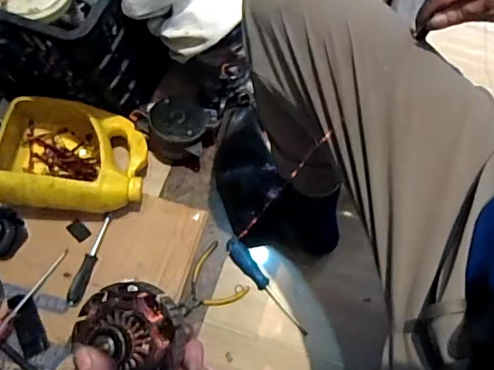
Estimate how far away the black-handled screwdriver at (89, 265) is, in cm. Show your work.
Opposite edges: (109, 213), (70, 306)
Actual size across the view ≈ 16.6 cm
Size in pixels = √((109 - 70)² + (306 - 213)²) = 101 px
Focal length ≈ 470 px
Depth = focal length · actual size / size in pixels = 470 · 16.6 / 101 = 77.2 cm
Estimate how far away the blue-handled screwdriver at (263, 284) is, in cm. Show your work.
Opposite edges: (234, 237), (303, 335)
Actual size across the view ≈ 20.2 cm
Size in pixels = √((303 - 234)² + (335 - 237)²) = 120 px
Depth = focal length · actual size / size in pixels = 470 · 20.2 / 120 = 79.1 cm
